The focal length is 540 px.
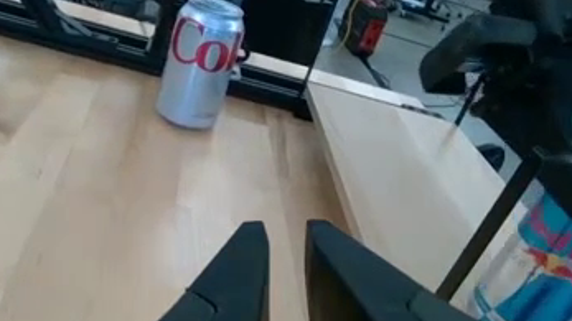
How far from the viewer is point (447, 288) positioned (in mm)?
276

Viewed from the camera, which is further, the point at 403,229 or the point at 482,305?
the point at 403,229

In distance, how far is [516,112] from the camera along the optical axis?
0.985 feet

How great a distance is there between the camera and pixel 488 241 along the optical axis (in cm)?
25.9

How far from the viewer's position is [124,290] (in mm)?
326

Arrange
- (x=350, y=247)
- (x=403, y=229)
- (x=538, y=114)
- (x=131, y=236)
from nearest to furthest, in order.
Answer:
(x=350, y=247), (x=538, y=114), (x=131, y=236), (x=403, y=229)

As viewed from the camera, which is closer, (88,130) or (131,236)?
(131,236)

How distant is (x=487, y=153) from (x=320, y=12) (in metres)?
1.98

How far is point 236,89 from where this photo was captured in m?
0.65

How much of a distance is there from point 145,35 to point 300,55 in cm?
194.6

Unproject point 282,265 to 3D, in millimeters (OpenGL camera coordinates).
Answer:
(-4, -78, -402)

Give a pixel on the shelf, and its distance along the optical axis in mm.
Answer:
(409, 196), 475 mm

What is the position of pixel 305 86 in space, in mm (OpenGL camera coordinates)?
(21, 88, -644)

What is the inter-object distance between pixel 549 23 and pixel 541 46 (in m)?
0.02

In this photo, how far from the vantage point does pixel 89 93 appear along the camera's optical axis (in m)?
0.53

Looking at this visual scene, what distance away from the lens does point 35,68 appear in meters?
0.54

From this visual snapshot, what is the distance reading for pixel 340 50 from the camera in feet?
12.67

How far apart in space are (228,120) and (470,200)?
0.25m
